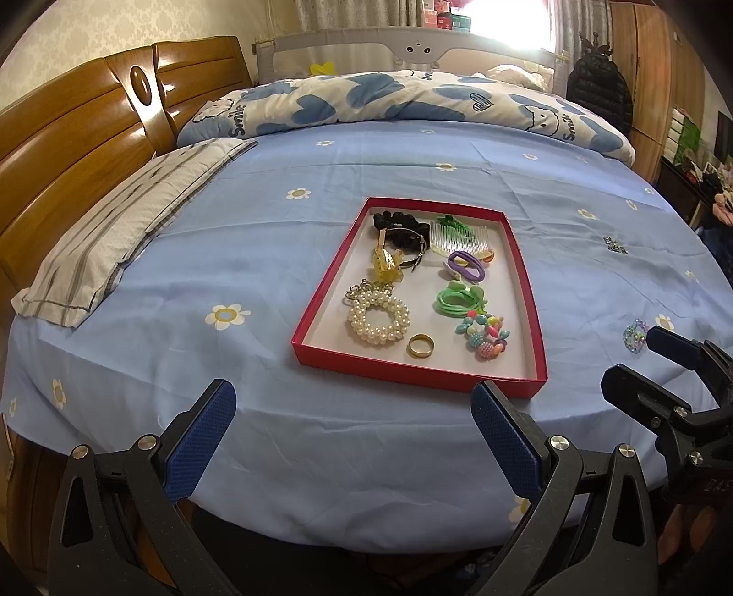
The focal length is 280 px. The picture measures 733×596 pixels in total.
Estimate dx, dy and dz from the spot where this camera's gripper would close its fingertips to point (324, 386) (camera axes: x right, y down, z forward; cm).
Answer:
(-2.4, 3.4, 9.4)

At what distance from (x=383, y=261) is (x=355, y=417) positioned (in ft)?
0.550

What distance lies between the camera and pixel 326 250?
0.366 meters

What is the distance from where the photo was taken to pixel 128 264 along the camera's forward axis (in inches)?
15.31

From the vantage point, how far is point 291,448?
0.192 metres

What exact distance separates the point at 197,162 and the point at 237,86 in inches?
43.02

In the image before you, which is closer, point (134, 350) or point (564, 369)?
point (564, 369)

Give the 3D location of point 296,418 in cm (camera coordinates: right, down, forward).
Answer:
(-4.5, 9.1, 20.6)

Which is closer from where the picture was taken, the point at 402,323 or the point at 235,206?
the point at 402,323

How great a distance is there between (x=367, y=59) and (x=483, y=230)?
1551mm

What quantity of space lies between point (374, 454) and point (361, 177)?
492 mm

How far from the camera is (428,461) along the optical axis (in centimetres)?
17.8

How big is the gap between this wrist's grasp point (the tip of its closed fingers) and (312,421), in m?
0.098

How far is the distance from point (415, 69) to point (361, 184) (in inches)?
53.57

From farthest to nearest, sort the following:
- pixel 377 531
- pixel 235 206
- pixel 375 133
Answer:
pixel 375 133 → pixel 235 206 → pixel 377 531

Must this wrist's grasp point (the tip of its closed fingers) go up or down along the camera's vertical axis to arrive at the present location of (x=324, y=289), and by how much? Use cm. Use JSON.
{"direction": "up", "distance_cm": 4.7}

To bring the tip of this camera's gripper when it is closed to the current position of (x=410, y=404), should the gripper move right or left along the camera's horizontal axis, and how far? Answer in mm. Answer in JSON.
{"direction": "right", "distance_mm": 45}

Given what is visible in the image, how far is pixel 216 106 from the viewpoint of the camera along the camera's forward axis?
2.609ft

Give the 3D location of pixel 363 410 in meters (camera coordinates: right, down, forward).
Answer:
(0.007, 0.084, 0.208)

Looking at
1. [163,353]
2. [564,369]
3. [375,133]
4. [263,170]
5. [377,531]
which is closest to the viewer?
[377,531]

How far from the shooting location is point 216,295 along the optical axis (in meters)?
0.314

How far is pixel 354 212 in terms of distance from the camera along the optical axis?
1.419ft

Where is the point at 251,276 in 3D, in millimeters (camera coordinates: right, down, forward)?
(-127, -31, 337)

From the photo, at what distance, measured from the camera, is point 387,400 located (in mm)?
212

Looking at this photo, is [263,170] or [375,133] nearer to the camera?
[263,170]

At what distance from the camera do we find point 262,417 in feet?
0.677

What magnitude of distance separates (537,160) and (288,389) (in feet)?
2.743
